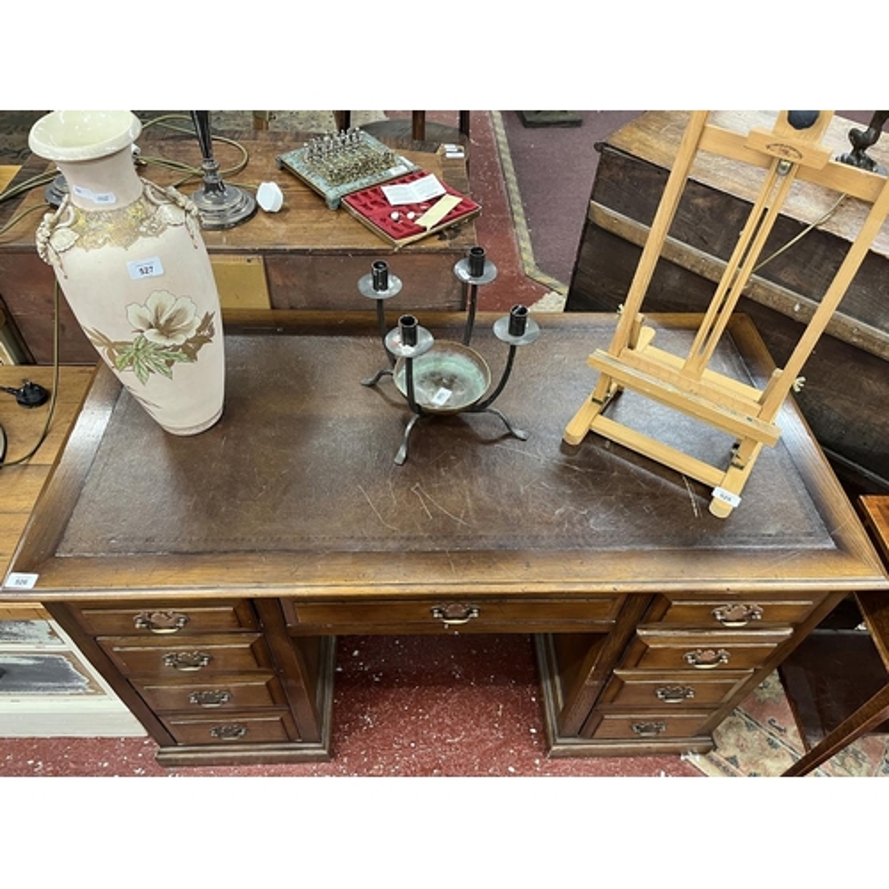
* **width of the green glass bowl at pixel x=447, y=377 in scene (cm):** 16
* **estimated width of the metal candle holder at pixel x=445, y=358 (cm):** 27
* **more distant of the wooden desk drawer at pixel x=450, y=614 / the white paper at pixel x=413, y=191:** white paper
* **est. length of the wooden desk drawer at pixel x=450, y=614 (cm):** 51
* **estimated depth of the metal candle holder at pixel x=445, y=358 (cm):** 158
